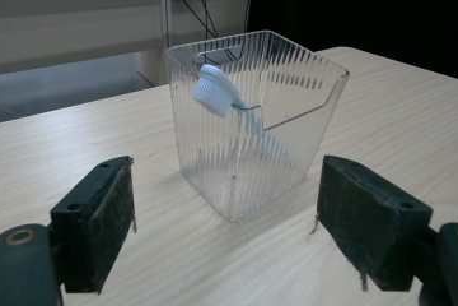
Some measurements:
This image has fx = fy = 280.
I'd like the distance from the camera to the container.
Options: 36 cm | 18 cm
Answer: 18 cm
The container: how wide?
Options: 6 cm | 13 cm | 24 cm | 3 cm
Answer: 13 cm
